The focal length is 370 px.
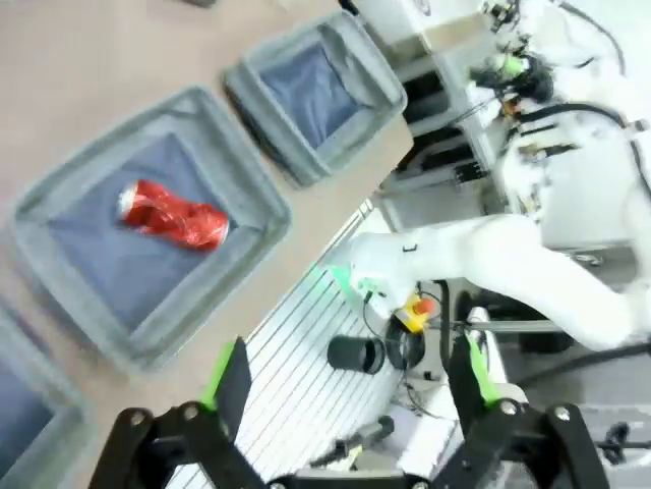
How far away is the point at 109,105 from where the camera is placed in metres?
0.37

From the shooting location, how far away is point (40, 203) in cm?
29.8

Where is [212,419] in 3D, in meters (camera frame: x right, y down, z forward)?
(-0.034, 0.049, 0.096)

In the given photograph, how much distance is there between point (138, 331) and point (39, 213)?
0.578 ft

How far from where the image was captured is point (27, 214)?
284mm

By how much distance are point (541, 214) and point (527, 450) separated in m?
2.33

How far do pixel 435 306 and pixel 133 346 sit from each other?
2.495ft

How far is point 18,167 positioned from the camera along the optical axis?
11.58 inches

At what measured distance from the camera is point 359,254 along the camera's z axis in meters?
0.83

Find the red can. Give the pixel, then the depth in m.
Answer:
[172,214], 0.386 m

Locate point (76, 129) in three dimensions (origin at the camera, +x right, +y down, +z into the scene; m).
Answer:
(-0.295, -0.141, 0.344)

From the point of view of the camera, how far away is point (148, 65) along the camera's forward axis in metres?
0.41

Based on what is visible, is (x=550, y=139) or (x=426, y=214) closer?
(x=550, y=139)

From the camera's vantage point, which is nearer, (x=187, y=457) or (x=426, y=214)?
(x=187, y=457)

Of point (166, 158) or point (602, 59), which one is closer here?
point (166, 158)

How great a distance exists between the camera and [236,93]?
478 mm

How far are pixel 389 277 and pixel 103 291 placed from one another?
0.58m

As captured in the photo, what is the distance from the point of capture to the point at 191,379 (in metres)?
0.43
